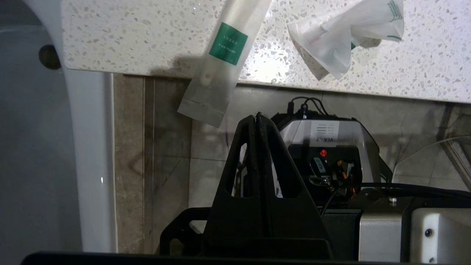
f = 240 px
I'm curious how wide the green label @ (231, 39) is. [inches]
1.0 inches
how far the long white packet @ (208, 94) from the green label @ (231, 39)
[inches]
2.0 inches
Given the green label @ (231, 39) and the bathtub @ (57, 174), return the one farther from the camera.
The bathtub
